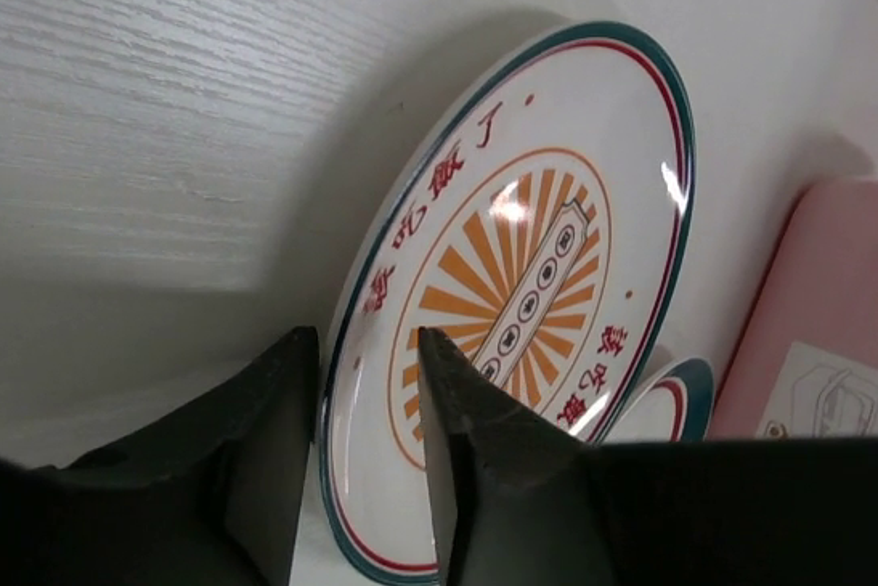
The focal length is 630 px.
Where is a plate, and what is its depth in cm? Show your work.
Location: (528, 233)
Edge pixels: (367, 575), (639, 31)
Size in the image = √((639 − 367)² + (575 − 31)²) = 608 px
True size ≈ 16.8 cm
Distance = focal length × true size / size in the image = 630 × 16.8 / 608 = 17.4 cm
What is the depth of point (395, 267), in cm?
15.0
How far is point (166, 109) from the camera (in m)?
0.108
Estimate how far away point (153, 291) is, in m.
0.117
